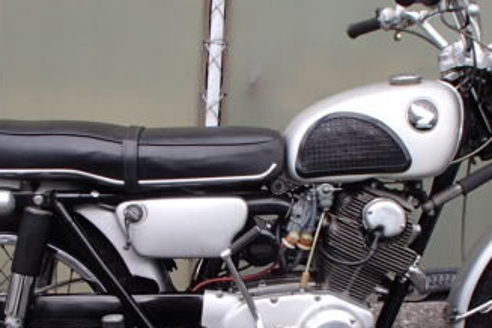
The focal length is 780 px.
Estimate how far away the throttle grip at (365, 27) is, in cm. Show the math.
Endpoints: (346, 33), (379, 21)
Real span: about 9.3 cm
Apparent span = sqrt((379 - 346)^2 + (33 - 21)^2) = 35 px
Distance from the camera = focal length * real span / apparent span = 780 * 9.3 / 35 = 207.3 cm
